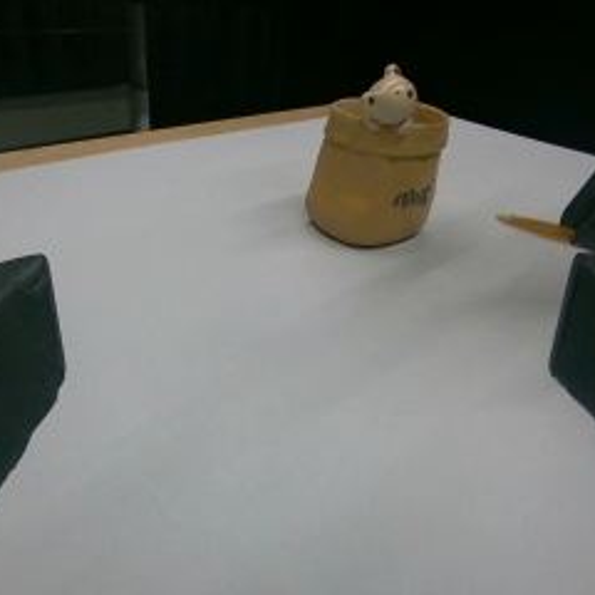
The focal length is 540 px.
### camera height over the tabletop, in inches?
~6.2 in

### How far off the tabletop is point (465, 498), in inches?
~0.0 in

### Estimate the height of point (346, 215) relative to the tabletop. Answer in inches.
~0.8 in

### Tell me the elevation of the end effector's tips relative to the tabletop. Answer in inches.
~4.0 in

